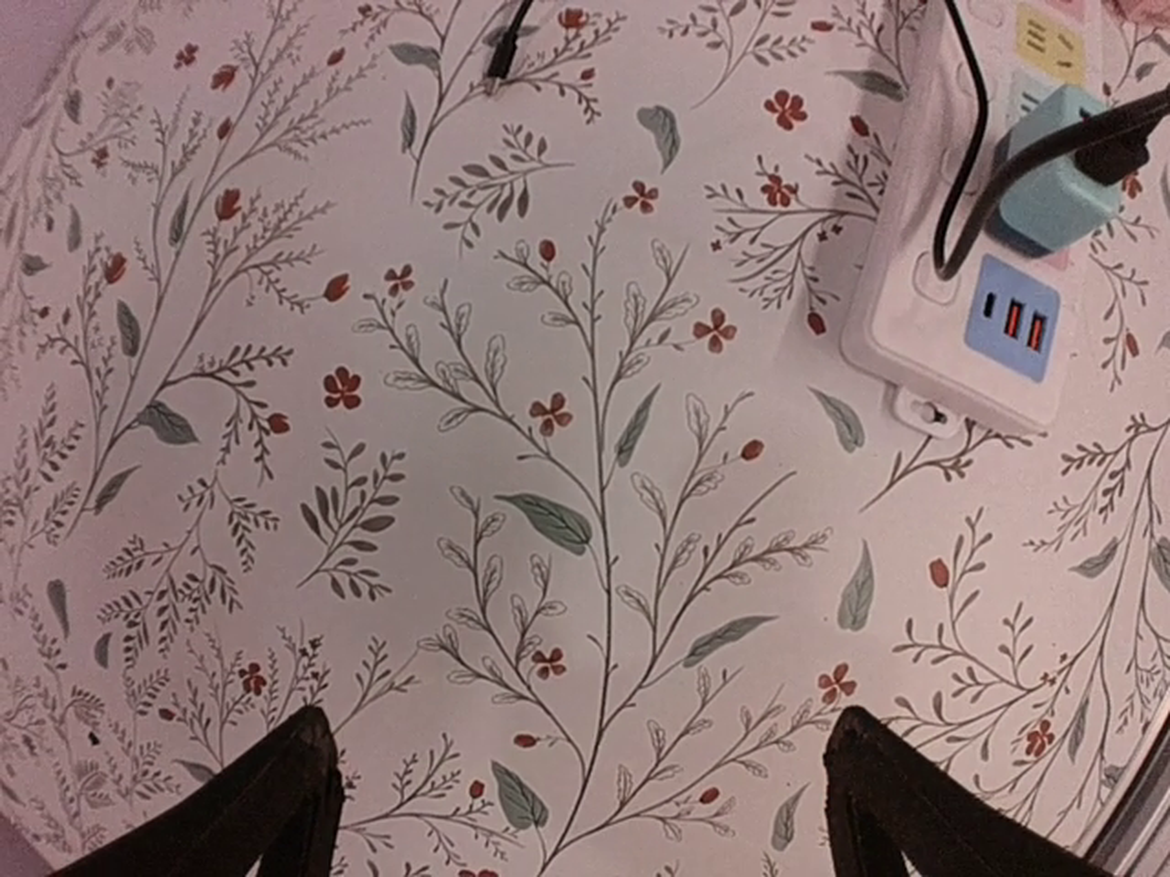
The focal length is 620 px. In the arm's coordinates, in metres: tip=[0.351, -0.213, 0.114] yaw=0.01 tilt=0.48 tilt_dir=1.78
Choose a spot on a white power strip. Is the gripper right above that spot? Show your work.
White power strip: at (916, 324)
Where the gripper would land: (615, 596)
Offset right in the picture ≈ 0.095 m
Offset up in the picture ≈ 0.087 m
Picture right, in the arm's axes = (cos(yaw), sin(yaw)) = (cos(0.01), sin(0.01)) = (1.000, 0.010)
Picture up, in the arm's axes = (-sin(yaw), cos(yaw)) = (-0.010, 1.000)
Move = offset right × picture right + offset up × picture up = 0.095 × (1.000, 0.010) + 0.087 × (-0.010, 1.000) = (0.094, 0.088) m
New position = tip + move = (0.351, -0.213) + (0.094, 0.088) = (0.445, -0.125) m
Distance to move = √(0.094² + 0.088²) = 0.129 m
Lined up (within 0.02 m)? 0.129 ≥ 0.02, so no
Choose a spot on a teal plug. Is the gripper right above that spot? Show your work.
Teal plug: at (1053, 205)
Where the gripper would land: (615, 596)
Offset right in the picture ≈ 0.129 m
Offset up in the picture ≈ 0.117 m
Picture right, in the arm's axes = (cos(yaw), sin(yaw)) = (cos(0.01), sin(0.01)) = (1.000, 0.010)
Picture up, in the arm's axes = (-sin(yaw), cos(yaw)) = (-0.010, 1.000)
Move = offset right × picture right + offset up × picture up = 0.129 × (1.000, 0.010) + 0.117 × (-0.010, 1.000) = (0.128, 0.118) m
New position = tip + move = (0.351, -0.213) + (0.128, 0.118) = (0.479, -0.095) m
Distance to move = √(0.128² + 0.118²) = 0.174 m
Lined up (within 0.02 m)? 0.174 ≥ 0.02, so no
